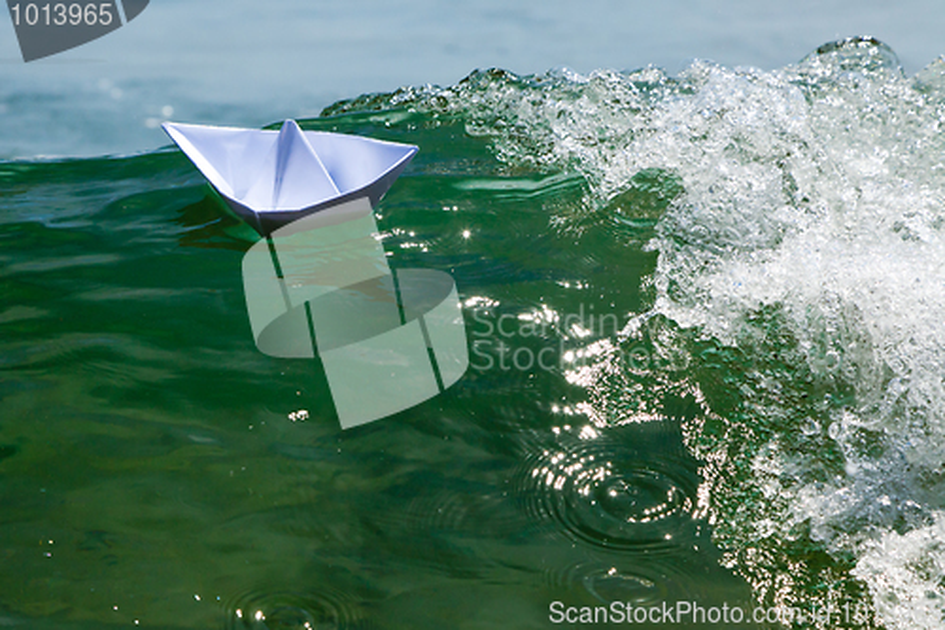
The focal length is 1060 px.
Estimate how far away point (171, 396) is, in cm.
67.1
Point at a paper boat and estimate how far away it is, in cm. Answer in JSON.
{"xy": [290, 169], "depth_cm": 84.5}
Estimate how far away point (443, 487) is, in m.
0.615
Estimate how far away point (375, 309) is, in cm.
75.4
